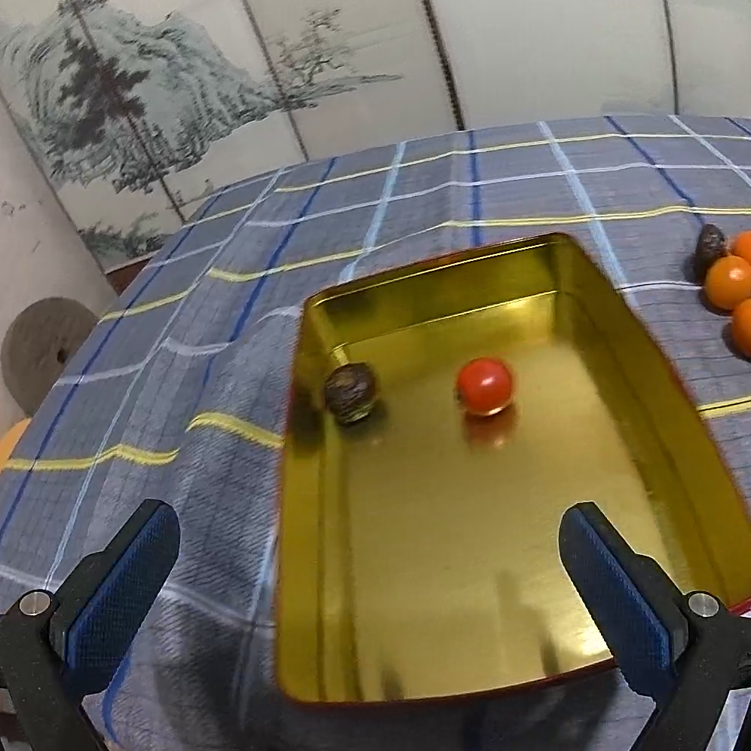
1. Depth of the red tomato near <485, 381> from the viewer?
0.229 m
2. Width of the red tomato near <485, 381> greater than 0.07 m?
No
